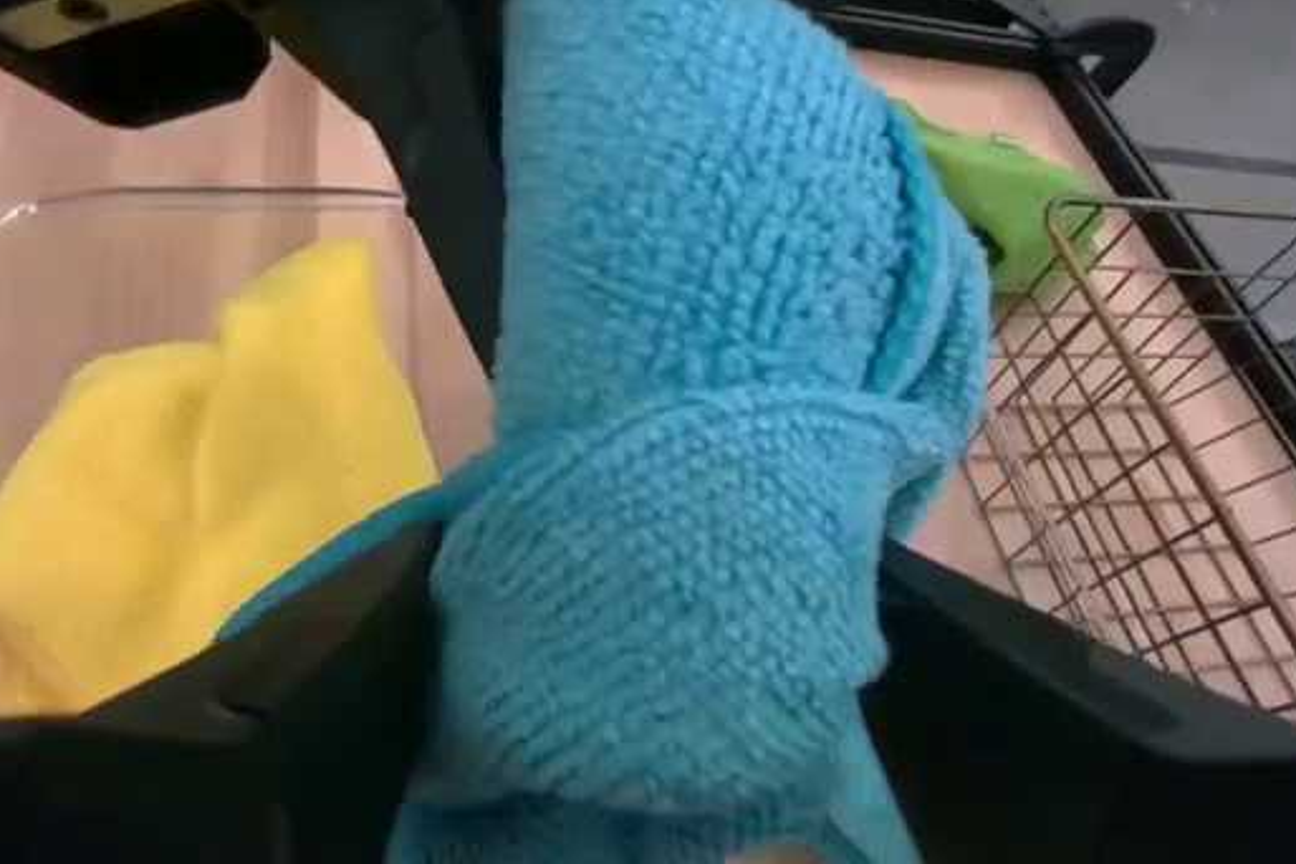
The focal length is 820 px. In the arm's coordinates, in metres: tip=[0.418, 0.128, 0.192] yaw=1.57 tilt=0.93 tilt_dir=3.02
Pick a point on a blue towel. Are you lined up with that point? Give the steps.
Blue towel: pixel (746, 299)
Going straight down, the gripper lands at: (648, 551)
Error right in the picture ≈ -0.003 m
Error up in the picture ≈ 0.003 m
Picture right, in the arm's axes = (cos(yaw), sin(yaw)) = (cos(1.57), sin(1.57)) = (0.001, 1.000)
Picture up, in the arm's axes = (-sin(yaw), cos(yaw)) = (-1.000, 0.001)
Move = error right × picture right + error up × picture up = -0.003 × (0.001, 1.000) + 0.003 × (-1.000, 0.001) = (-0.003, -0.003) m
Goal = tip + move = (0.418, 0.128) + (-0.003, -0.003) = (0.415, 0.125) m
Length of the move = √((-0.003)² + (-0.003)²) = 0.004 m
Lined up (within 0.02 m)? 0.004 < 0.02, so yes
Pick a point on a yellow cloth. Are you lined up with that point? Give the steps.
Yellow cloth: pixel (218, 448)
Going straight down, the gripper lands at: (648, 551)
Error right in the picture ≈ -0.090 m
Error up in the picture ≈ 0.067 m
Picture right, in the arm's axes = (cos(yaw), sin(yaw)) = (cos(1.57), sin(1.57)) = (0.001, 1.000)
Picture up, in the arm's axes = (-sin(yaw), cos(yaw)) = (-1.000, 0.001)
Move = error right × picture right + error up × picture up = -0.090 × (0.001, 1.000) + 0.067 × (-1.000, 0.001) = (-0.067, -0.090) m
Goal = tip + move = (0.418, 0.128) + (-0.067, -0.090) = (0.351, 0.038) m
Length of the move = √((-0.067)² + (-0.090)²) = 0.112 m
Lined up (within 0.02 m)? 0.112 ≥ 0.02, so no
